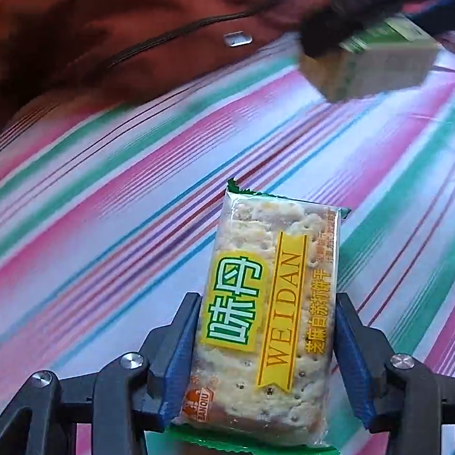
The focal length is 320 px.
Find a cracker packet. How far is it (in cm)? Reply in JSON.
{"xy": [259, 375], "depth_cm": 9.0}
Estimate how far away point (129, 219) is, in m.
0.155
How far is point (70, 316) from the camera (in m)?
0.122
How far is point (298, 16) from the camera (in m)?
0.249
